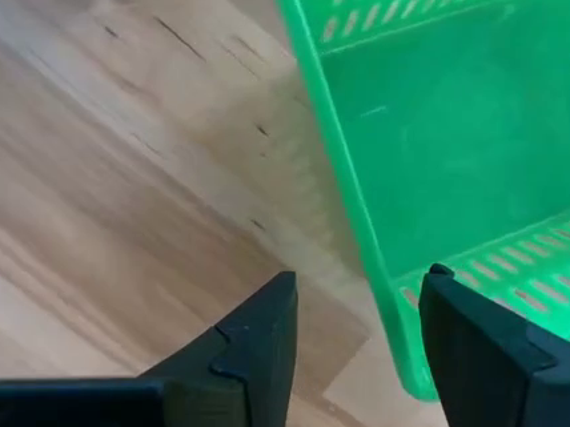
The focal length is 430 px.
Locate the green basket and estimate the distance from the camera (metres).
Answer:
(513, 146), 0.162 metres

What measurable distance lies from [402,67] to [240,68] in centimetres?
5.9

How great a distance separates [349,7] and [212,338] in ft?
0.336

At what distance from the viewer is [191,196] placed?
15.5 cm

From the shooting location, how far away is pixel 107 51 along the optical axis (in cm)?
14.7

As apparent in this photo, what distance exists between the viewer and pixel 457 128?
0.160 meters

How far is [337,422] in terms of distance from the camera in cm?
17.0

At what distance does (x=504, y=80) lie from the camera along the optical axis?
0.523ft

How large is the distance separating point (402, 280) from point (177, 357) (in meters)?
0.115

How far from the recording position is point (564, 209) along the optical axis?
0.167 m

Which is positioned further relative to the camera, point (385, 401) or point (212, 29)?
point (385, 401)

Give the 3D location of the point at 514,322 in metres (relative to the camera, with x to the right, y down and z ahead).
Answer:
(0.041, 0.019, 0.073)

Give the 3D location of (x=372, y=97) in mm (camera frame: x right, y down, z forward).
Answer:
(32, -42, 156)

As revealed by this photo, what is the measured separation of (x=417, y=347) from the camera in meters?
0.114

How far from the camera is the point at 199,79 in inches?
5.94

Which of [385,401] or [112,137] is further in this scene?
[385,401]

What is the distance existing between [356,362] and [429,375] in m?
0.062

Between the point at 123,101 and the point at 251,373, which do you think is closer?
the point at 251,373
